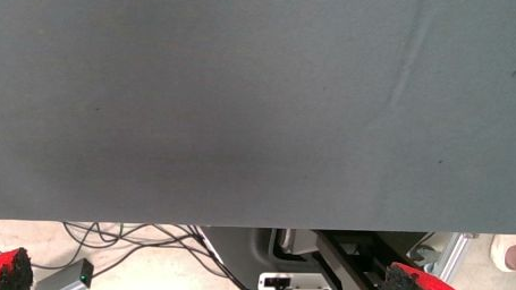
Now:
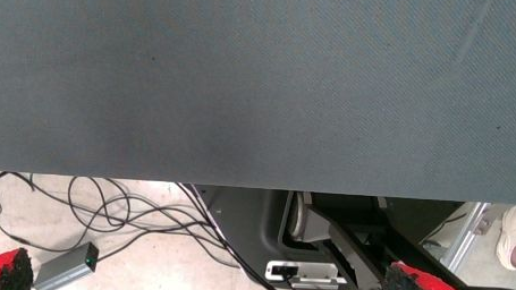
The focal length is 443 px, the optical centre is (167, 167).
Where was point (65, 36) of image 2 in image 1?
[9, 92]
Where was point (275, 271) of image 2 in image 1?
[267, 283]
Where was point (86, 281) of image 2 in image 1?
out of view
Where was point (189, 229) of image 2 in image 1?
[183, 242]
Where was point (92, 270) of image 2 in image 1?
[87, 286]
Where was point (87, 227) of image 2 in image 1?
[81, 243]
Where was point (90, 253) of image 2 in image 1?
[84, 269]
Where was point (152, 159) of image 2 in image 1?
[105, 202]
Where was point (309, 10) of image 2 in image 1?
[243, 59]
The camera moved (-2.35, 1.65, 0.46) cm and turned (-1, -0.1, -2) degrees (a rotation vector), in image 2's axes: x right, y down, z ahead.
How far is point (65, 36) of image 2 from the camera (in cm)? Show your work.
Same point in image 1: (9, 92)
Lens distortion: small
With the camera's turn undone = (9, 92) rotated by (1, 0.1, 2) degrees = (12, 79)
Shift in x = 12 - 65 = -53 px
Pixels from centre = 12 - 167 = -155 px
Depth = (focal length * move right - pixels from centre * move ahead) / shift = (443 * (-2.35) - (-155) * 0.46) / (-53) = (-1041.05 - (-71.3)) / (-53) = -969.75 / (-53) = 18.3 cm
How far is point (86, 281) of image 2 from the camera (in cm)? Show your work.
Same point in image 1: out of view, so can't triangulate
Depth ~ 146.3 cm
